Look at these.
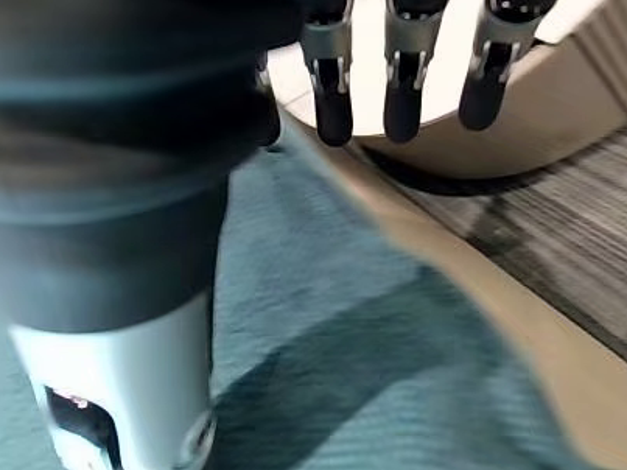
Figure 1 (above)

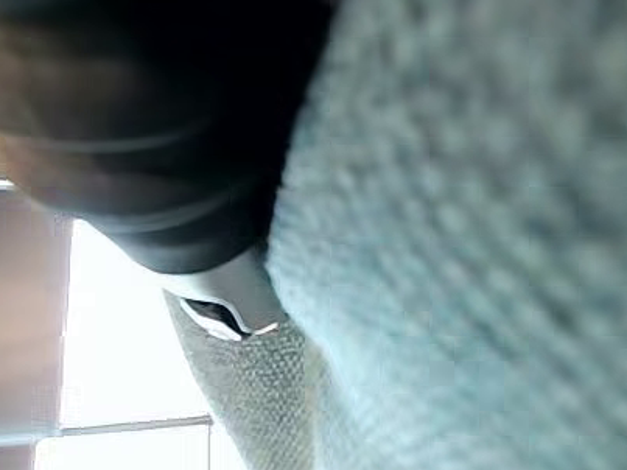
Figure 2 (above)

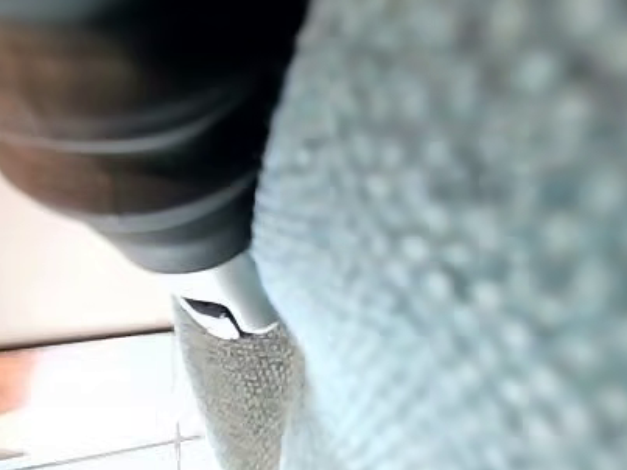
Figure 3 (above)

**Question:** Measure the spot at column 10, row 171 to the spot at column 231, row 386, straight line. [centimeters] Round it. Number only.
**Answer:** 8

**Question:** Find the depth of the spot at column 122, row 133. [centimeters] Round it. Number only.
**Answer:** 6

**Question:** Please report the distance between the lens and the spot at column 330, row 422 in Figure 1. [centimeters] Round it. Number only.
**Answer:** 10

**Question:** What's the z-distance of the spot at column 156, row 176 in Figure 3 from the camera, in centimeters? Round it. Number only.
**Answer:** 7

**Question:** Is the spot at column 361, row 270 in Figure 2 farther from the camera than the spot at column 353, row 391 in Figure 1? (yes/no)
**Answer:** no

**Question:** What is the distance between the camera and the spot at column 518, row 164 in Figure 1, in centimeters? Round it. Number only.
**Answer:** 58

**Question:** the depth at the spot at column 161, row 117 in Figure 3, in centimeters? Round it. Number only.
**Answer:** 6

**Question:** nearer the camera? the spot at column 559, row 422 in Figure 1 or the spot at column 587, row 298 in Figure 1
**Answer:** spot at column 559, row 422 in Figure 1

